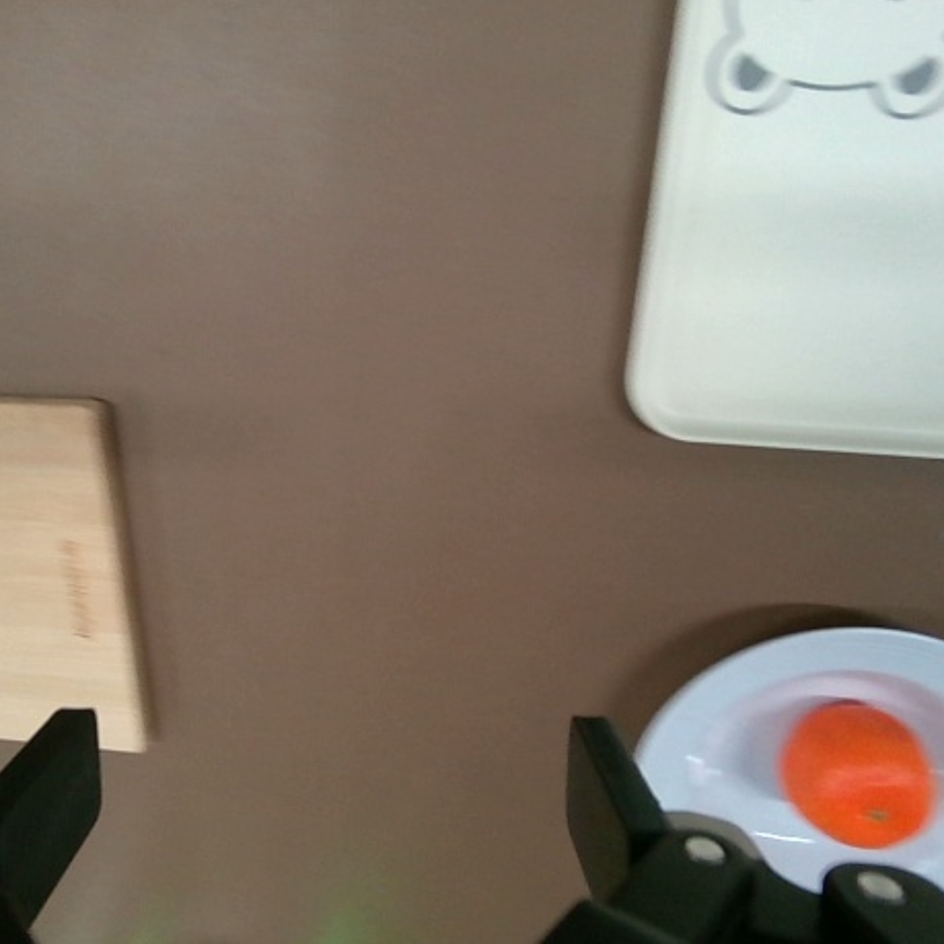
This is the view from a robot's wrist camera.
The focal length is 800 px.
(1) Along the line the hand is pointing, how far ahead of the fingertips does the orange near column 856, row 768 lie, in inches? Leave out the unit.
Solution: 9.6
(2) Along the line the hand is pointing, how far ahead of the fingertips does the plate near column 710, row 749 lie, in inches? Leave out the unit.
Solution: 11.2
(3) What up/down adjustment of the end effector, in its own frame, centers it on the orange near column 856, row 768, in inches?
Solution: down by 4.9
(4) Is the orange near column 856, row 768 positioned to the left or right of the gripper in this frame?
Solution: right
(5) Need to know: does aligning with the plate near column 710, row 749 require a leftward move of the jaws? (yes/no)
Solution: no
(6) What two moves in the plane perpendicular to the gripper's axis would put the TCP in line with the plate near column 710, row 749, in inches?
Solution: right by 7.8, down by 5.2
